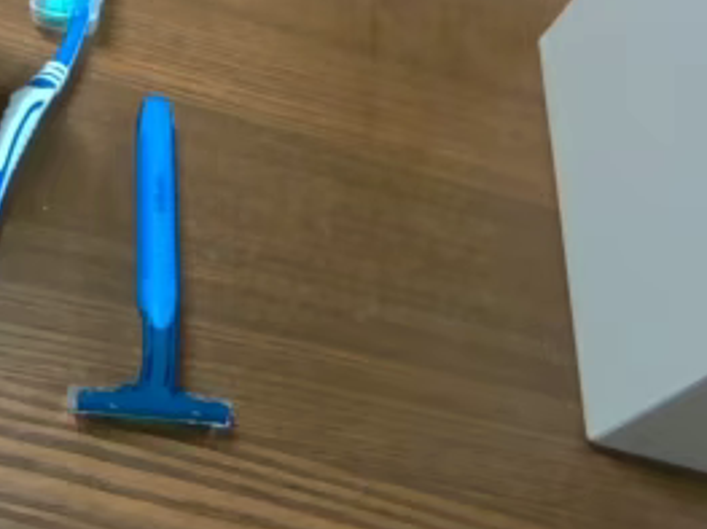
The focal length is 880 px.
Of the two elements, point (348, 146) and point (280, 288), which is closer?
point (280, 288)

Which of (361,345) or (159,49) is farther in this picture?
(159,49)

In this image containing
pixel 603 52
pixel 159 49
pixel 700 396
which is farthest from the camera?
pixel 603 52

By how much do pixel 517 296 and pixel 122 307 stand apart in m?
0.133

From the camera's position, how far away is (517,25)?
0.393 m

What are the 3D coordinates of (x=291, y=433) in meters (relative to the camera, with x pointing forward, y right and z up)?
(0.245, -0.018, -0.047)

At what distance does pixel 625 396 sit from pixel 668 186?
6.2 cm

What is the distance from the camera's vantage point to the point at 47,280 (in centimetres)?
23.8

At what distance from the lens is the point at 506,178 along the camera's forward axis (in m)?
0.336

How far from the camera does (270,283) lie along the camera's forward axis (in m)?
0.269

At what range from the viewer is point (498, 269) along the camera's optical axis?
0.310 m

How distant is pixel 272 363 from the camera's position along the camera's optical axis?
254 mm

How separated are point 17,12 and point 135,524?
18.4 cm

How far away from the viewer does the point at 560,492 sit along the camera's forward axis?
27.1 cm

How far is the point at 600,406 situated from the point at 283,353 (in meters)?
0.097

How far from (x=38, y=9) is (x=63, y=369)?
0.437 feet

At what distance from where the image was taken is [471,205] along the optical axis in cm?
32.1

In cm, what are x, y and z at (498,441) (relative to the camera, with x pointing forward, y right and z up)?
(27.1, 4.1, -5.2)

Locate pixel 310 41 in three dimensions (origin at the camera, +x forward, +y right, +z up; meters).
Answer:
(0.338, -0.018, 0.084)

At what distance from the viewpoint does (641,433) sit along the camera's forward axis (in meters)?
0.273

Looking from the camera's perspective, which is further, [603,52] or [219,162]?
[603,52]

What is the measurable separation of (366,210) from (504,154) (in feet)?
0.225

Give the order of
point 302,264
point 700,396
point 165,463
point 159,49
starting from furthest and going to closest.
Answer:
point 159,49, point 302,264, point 700,396, point 165,463
